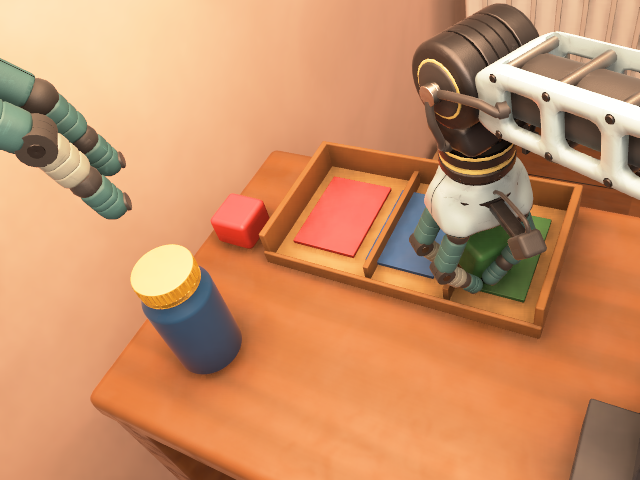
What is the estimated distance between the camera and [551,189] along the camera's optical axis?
2.017 ft

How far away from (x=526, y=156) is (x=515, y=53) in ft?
5.023

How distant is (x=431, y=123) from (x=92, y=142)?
222mm

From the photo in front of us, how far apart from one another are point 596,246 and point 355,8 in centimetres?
74.7

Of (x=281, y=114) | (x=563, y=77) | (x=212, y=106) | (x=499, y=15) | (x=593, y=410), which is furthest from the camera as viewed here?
(x=281, y=114)

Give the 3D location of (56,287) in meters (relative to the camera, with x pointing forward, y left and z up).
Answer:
(0.672, 0.298, -0.054)

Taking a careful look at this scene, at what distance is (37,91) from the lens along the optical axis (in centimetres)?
28.4

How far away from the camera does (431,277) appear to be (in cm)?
60.2

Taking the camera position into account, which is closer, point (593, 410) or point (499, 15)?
point (499, 15)

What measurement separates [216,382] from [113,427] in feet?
1.012

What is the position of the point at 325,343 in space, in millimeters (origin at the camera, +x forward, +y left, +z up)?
(590, -5, -103)

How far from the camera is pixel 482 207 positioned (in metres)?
0.468

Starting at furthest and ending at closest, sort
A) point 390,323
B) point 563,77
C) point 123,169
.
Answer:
point 123,169, point 390,323, point 563,77

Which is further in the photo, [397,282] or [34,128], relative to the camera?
[397,282]

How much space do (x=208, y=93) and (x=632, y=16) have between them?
104.1 cm

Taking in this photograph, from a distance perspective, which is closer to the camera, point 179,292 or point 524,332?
point 179,292

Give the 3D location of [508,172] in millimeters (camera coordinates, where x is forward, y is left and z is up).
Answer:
(464, -147, 53)

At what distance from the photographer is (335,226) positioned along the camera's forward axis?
67.2 centimetres

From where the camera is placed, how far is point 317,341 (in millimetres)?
593

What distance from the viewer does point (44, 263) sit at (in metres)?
0.650

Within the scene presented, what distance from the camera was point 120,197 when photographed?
299 millimetres

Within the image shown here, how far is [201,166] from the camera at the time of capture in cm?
85.0

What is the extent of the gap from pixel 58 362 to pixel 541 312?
539mm
